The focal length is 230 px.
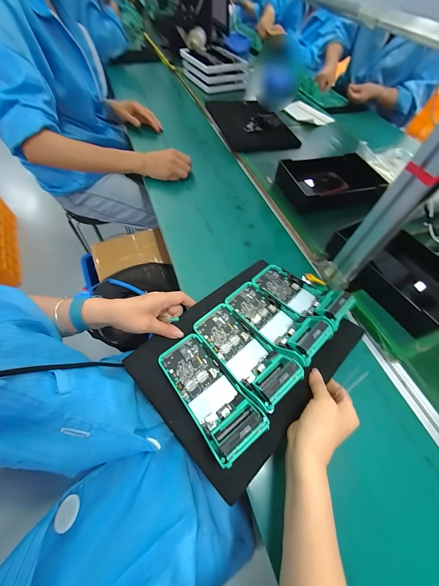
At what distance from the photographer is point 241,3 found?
1.707 meters

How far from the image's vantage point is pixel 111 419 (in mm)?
241

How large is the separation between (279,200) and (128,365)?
23.16 inches

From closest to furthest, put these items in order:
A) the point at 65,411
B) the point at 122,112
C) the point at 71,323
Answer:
the point at 65,411 < the point at 71,323 < the point at 122,112

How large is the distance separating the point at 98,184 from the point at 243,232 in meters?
0.585

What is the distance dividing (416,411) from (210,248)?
503 mm

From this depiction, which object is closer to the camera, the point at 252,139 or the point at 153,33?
the point at 252,139

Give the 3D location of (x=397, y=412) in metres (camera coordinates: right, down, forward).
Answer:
(0.310, 0.208, 0.404)

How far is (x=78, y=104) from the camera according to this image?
68.7 centimetres

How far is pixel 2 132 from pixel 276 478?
0.855 metres

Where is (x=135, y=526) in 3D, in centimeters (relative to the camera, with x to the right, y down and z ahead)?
(-7.1, 19.9, 19.7)

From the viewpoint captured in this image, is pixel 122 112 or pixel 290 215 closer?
pixel 290 215

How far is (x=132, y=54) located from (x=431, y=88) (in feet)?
4.479

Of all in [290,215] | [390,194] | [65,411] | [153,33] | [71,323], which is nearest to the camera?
[65,411]

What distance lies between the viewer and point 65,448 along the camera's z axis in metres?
0.188

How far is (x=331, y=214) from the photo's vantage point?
637 mm

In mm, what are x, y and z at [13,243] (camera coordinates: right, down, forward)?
(-1196, -290, 1347)

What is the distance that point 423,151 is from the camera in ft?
0.942

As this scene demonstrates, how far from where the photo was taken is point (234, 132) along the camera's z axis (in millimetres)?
811

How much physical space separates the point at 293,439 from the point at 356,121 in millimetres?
1335

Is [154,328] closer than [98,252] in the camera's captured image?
Yes

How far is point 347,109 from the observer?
3.374ft

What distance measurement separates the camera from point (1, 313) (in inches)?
9.48
